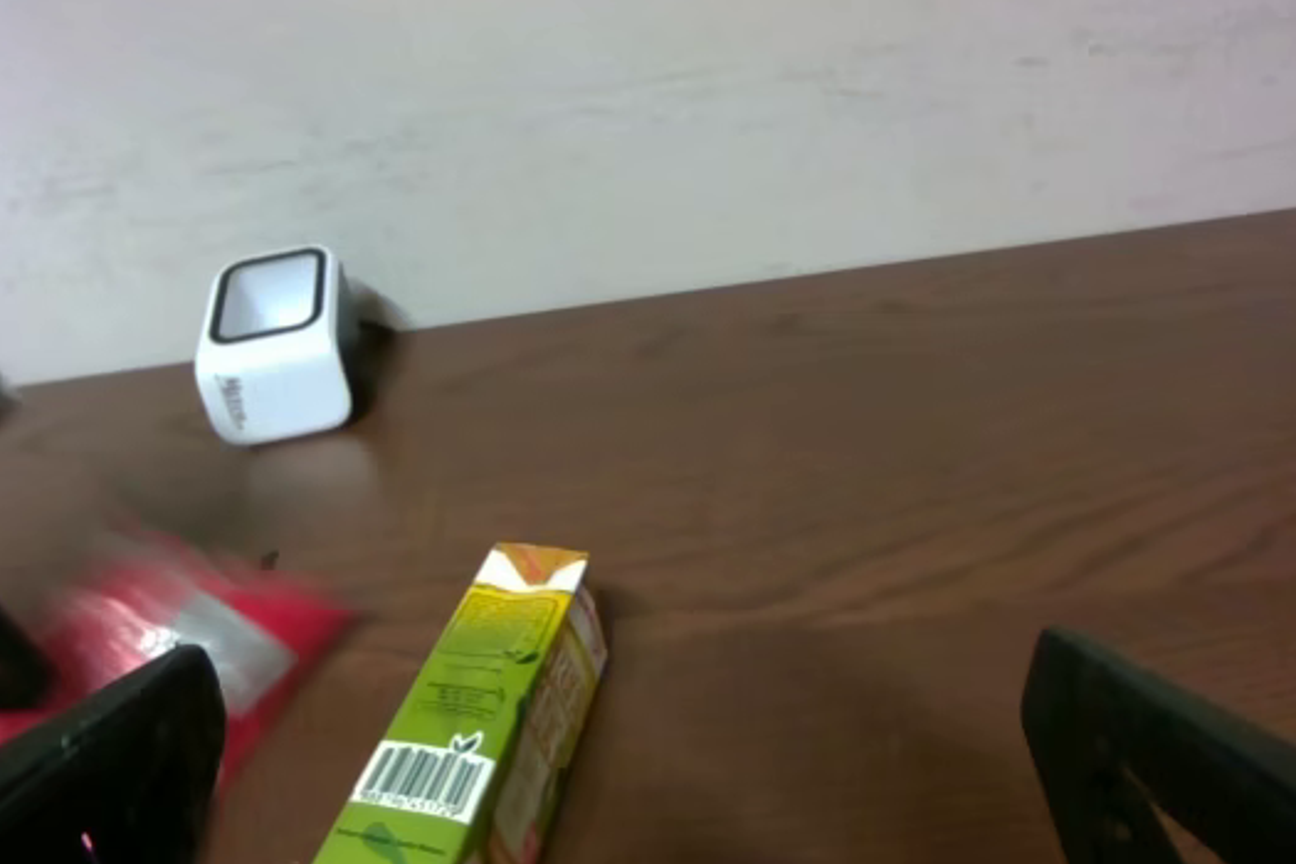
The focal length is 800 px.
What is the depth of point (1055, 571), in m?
0.321
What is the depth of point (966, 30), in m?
0.520
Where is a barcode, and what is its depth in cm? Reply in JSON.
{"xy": [420, 778], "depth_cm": 21.8}
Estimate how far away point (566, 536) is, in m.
0.387
